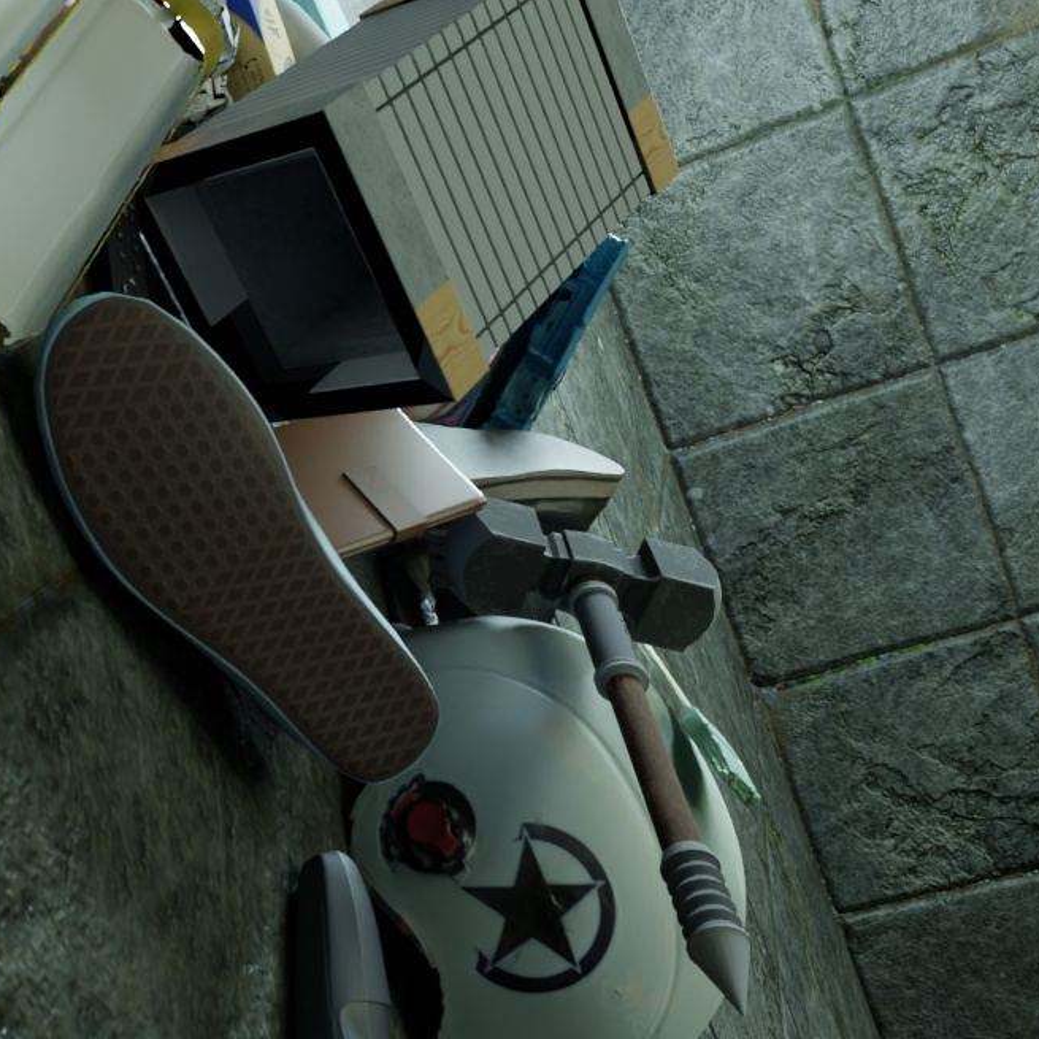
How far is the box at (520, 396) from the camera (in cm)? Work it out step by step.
Edge pixels: (626, 240), (430, 441)
True size ≈ 18.6 cm
Size in the image = sqrt((626 - 430)^2 + (441 - 240)^2) = 281 px
Focal length ≈ 1460 px
Distance from the camera = focal length * true size / size in the image = 1460 * 18.6 / 281 = 96.6 cm
